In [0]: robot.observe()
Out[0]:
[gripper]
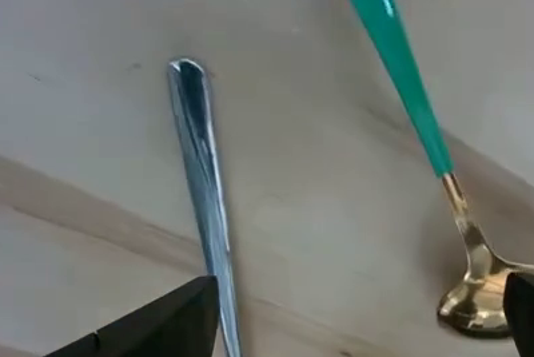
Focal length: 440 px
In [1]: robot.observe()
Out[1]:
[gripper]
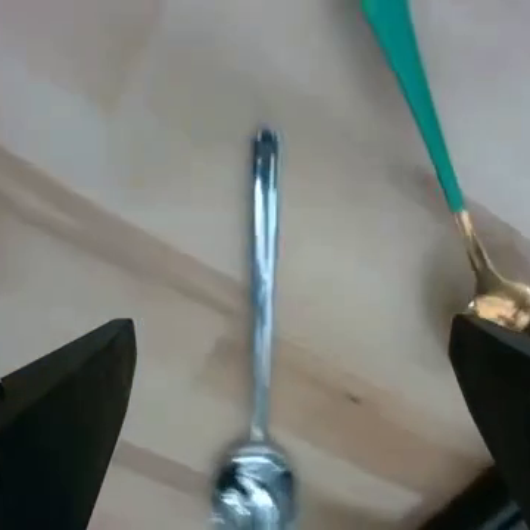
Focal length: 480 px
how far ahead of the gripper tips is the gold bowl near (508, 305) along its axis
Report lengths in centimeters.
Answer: 7.7 cm.
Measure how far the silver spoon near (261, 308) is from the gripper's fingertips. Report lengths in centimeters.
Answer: 8.8 cm.
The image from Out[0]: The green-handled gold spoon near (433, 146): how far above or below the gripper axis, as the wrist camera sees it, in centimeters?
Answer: 3.3 cm up.
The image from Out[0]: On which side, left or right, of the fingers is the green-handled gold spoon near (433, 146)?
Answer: Right.
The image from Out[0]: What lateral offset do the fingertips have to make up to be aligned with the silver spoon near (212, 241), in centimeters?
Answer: 5.0 cm to the left.
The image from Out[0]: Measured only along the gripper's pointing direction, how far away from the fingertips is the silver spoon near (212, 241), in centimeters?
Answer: 3.9 cm.
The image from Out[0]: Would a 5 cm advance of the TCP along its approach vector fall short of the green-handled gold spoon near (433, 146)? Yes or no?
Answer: No.
